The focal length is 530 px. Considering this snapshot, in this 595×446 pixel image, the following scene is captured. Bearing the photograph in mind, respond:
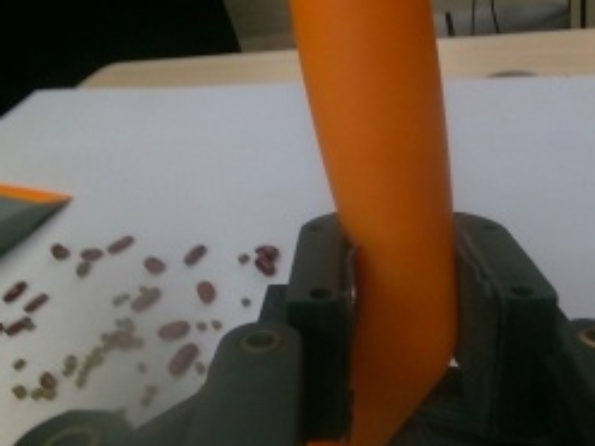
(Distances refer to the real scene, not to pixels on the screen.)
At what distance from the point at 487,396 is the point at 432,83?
0.158 feet

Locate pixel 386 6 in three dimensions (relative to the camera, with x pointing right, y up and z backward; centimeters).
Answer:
(1.3, 3.1, -7.4)

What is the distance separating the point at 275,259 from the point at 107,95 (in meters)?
0.37

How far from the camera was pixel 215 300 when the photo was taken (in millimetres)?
278

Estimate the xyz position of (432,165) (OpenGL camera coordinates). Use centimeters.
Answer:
(2.2, 0.9, -8.2)

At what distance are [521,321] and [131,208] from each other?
0.34 metres

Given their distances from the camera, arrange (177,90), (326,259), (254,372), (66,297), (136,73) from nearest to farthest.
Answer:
(254,372), (326,259), (66,297), (177,90), (136,73)

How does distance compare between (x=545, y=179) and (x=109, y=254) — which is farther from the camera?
(x=109, y=254)

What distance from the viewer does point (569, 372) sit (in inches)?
2.41

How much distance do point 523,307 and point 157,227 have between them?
0.997 ft

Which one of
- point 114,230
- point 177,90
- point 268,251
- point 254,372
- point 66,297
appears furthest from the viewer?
point 177,90

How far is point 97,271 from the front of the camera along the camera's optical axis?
0.34 m

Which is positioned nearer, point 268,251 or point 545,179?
point 545,179

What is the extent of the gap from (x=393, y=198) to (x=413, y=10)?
0.03 m

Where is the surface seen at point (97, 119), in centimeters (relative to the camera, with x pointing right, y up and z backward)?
(-19.1, 10.0, -52.8)

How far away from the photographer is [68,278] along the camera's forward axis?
0.34 m

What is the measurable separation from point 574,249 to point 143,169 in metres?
0.31

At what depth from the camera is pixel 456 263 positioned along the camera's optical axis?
9.1 cm

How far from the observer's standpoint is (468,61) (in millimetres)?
406

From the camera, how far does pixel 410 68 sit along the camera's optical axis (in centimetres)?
7.7

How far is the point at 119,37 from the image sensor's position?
116.8 cm

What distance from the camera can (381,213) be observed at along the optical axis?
83mm

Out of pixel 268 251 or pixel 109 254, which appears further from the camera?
pixel 109 254
